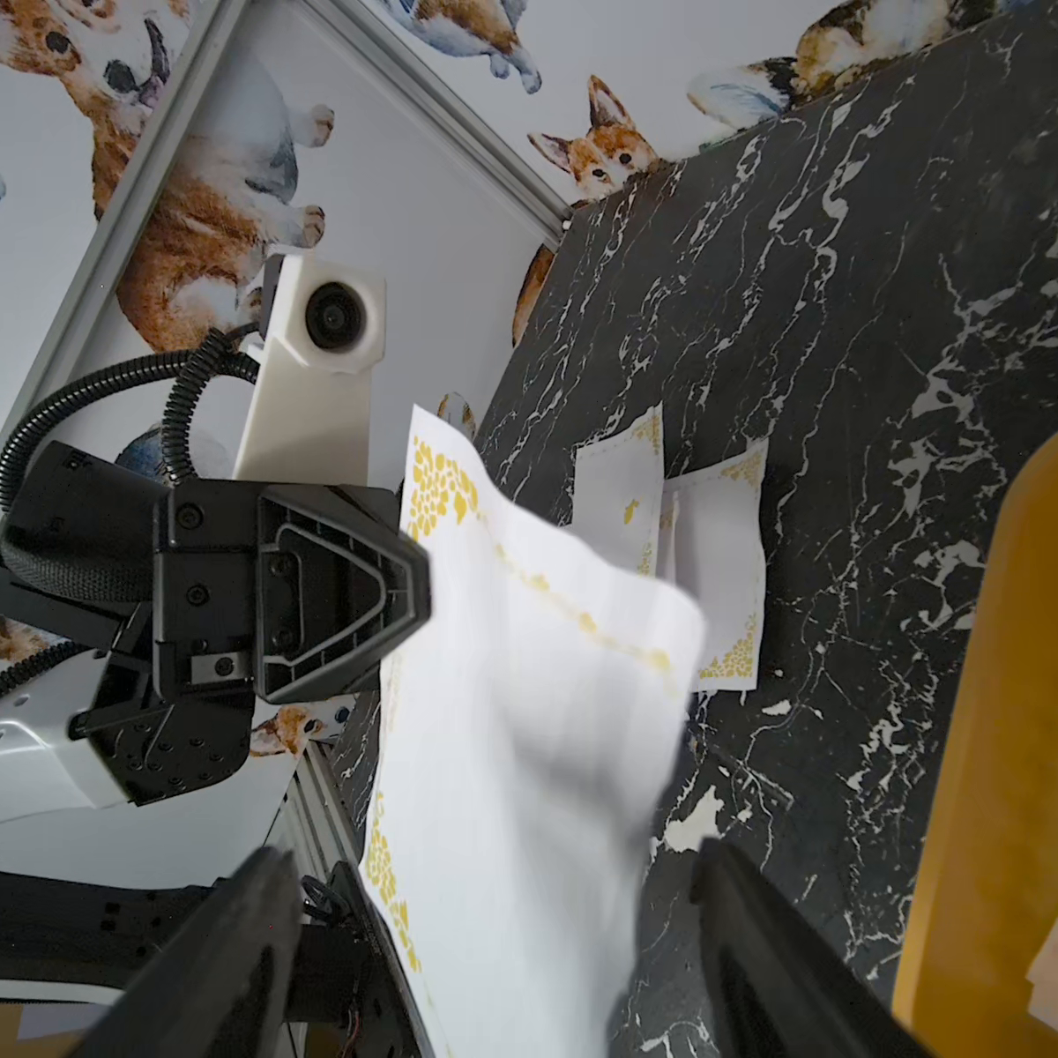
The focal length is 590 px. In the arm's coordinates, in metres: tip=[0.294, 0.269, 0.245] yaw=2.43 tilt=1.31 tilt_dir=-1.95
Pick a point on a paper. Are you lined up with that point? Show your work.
Paper: pixel (718, 570)
Where the gripper would land if it went straight down: (926, 964)
Error right in the image ~ -0.055 m
Error up in the image ~ 0.190 m
Image right, in the arm's axes = (cos(yaw), sin(yaw)) = (cos(2.43), sin(2.43)) = (-0.757, 0.653)
Image up, in the arm's axes = (-sin(yaw), cos(yaw)) = (-0.653, -0.757)
Move = error right * image right + error up * image up = -0.055 * (-0.757, 0.653) + 0.190 * (-0.653, -0.757) = (-0.082, -0.180) m
Goal = tip + move = (0.294, 0.269) + (-0.082, -0.180) = (0.212, 0.089) m
Distance to move = sqrt((-0.082)**2 + (-0.180)**2) = 0.198 m
Lined up (within 0.02 m)? 0.198 >= 0.02, so no
